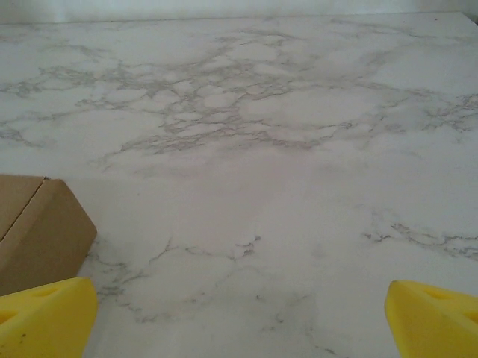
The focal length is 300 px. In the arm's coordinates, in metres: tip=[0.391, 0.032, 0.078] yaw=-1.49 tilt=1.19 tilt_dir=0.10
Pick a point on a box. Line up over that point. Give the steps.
Box: at (37, 231)
Where the gripper would land: (246, 348)
Offset right in the image ≈ -0.096 m
Offset up in the image ≈ 0.038 m
Image right, in the arm's axes = (cos(yaw), sin(yaw)) = (cos(-1.49), sin(-1.49)) = (0.081, -0.997)
Image up, in the arm's axes = (-sin(yaw), cos(yaw)) = (0.997, 0.081)
Move = offset right × image right + offset up × image up = -0.096 × (0.081, -0.997) + 0.038 × (0.997, 0.081) = (0.030, 0.099) m
Goal = tip + move = (0.391, 0.032) + (0.030, 0.099) = (0.421, 0.131) m
Distance to move = √(0.030² + 0.099²) = 0.103 m
Lined up before moving (within 0.02 m)? 0.103 ≥ 0.02, so no
